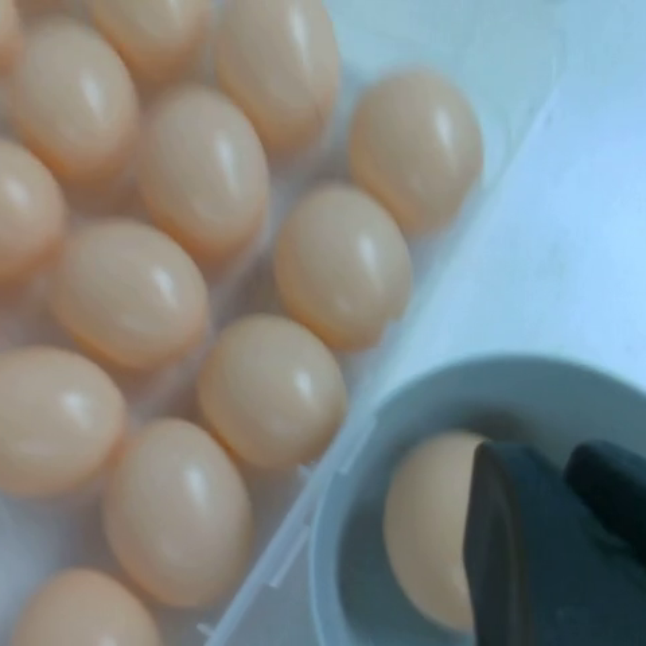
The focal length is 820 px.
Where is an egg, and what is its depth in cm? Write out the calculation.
Location: (175, 501)
Opposite edges: (120, 457), (240, 577)
Size in the image = sqrt((240 - 120)**2 + (577 - 457)**2) = 170 px
Real size ~ 5.0 cm
Depth = focal length * real size / size in the image = 820 * 5.0 / 170 = 24.1 cm
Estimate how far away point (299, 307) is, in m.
0.261
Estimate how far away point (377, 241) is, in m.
0.256
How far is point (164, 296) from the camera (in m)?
0.253
